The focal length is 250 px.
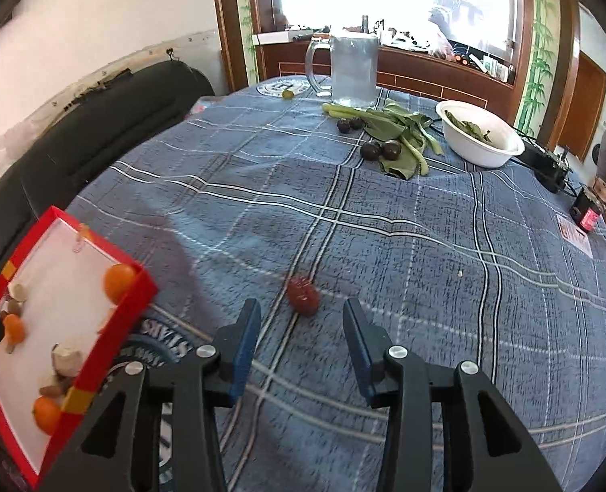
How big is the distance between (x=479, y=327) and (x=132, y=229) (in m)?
0.333

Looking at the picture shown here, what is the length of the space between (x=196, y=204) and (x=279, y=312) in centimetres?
14.9

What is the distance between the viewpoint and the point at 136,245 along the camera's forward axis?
207 mm

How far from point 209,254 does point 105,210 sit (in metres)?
0.204

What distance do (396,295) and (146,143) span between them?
0.441m

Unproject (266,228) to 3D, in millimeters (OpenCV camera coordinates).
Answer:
(-32, -15, 211)

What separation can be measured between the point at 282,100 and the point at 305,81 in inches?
5.36

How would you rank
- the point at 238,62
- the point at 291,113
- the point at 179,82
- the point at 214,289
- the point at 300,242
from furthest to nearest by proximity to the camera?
the point at 238,62 > the point at 179,82 > the point at 291,113 > the point at 300,242 > the point at 214,289

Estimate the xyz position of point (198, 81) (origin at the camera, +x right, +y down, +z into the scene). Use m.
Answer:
(-0.527, -0.831, 0.965)

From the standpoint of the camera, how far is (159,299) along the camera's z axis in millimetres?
169

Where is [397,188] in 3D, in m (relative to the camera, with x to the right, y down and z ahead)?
(0.096, -0.059, 0.234)

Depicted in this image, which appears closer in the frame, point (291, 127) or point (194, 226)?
point (194, 226)

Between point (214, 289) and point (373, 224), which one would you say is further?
point (373, 224)

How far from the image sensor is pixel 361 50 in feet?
0.932

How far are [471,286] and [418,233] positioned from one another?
0.211ft

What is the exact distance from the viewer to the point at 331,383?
0.131m

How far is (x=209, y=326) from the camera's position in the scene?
152 millimetres

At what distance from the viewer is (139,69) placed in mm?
791

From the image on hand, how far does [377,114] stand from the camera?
0.333 m

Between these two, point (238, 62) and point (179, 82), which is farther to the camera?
point (238, 62)

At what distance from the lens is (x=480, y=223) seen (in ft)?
0.671

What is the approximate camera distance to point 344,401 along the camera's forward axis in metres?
0.122

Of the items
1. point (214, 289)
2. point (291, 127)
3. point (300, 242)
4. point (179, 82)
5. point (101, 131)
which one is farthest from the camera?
point (179, 82)
